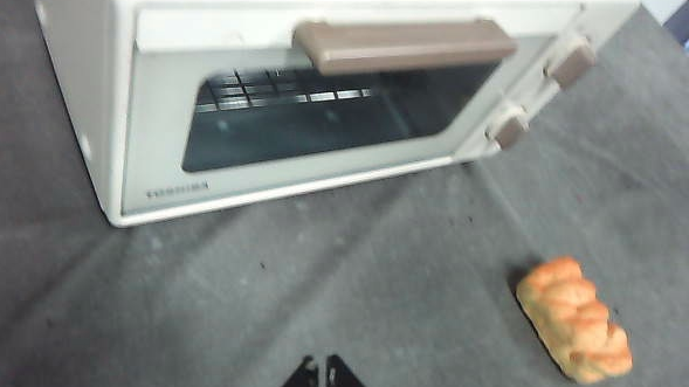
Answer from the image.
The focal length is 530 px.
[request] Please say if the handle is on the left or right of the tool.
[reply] Right.
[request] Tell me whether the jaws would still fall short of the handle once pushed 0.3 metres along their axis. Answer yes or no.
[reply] No.
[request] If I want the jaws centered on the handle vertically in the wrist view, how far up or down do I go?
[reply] Up by 0.072 metres.
